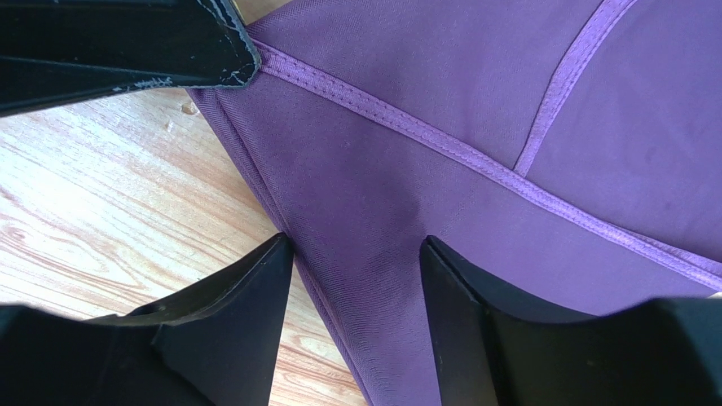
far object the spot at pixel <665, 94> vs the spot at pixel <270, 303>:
the spot at pixel <665, 94>
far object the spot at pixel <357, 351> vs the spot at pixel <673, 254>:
the spot at pixel <673, 254>
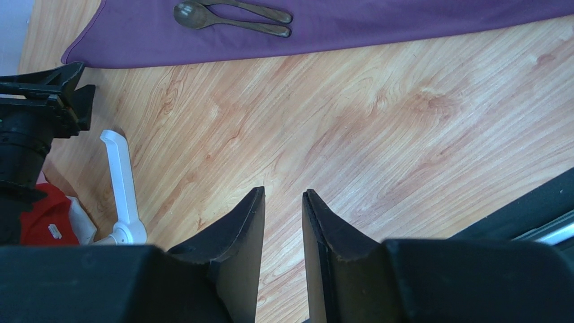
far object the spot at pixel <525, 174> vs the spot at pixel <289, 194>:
the spot at pixel <289, 194>
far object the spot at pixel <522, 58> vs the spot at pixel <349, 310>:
the spot at pixel <522, 58>
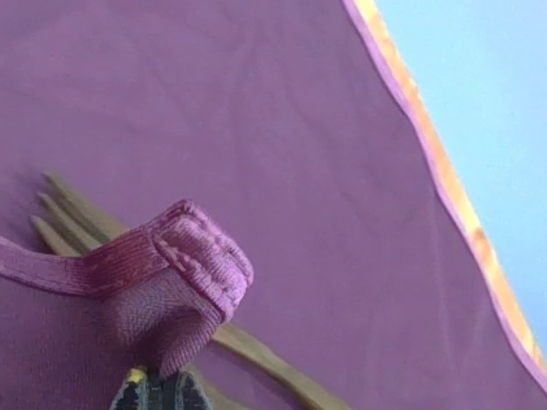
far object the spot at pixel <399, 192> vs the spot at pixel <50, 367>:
the spot at pixel <399, 192>
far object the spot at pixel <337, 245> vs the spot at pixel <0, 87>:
the spot at pixel <337, 245>
